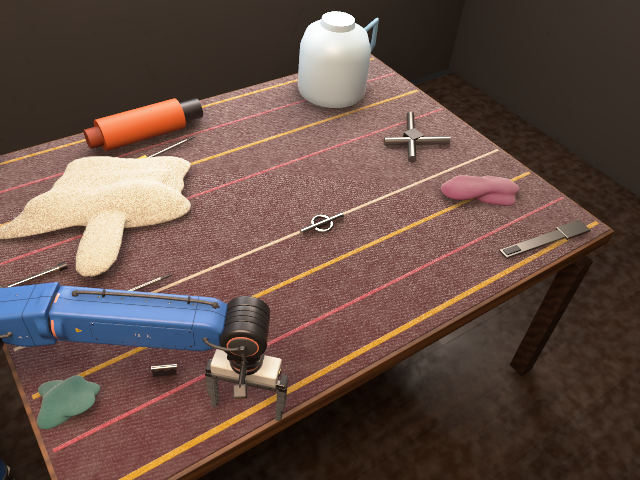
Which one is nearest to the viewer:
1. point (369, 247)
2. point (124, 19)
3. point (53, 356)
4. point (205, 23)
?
point (53, 356)

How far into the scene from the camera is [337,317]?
58.55 inches

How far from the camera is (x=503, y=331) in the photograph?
2404mm

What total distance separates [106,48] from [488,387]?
6.656ft

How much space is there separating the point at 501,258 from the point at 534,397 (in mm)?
791

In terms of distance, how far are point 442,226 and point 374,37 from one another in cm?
81.6

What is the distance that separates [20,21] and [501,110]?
255.3cm

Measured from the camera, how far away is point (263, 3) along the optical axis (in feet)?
9.18

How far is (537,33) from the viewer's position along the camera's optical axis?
3.23 meters

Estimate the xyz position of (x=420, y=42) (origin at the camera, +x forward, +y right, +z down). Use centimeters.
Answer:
(357.5, 59.4, -116.7)

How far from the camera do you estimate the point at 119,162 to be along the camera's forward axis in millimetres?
1776

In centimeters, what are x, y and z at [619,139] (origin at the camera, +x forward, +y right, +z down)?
(305.6, 151.3, -50.8)

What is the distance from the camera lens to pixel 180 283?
1528 mm

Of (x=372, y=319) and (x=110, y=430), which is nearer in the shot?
(x=110, y=430)

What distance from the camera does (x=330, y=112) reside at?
2128 mm

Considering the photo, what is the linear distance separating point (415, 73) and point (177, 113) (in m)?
2.17

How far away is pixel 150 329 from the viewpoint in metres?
1.04

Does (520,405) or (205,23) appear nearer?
(520,405)

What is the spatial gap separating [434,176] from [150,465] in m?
1.19

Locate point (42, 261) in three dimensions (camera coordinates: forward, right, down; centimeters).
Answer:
(154.7, -71.0, 5.5)

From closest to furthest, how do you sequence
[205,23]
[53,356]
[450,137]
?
1. [53,356]
2. [450,137]
3. [205,23]

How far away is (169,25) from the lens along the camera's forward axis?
260.1 cm

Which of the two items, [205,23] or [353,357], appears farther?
[205,23]
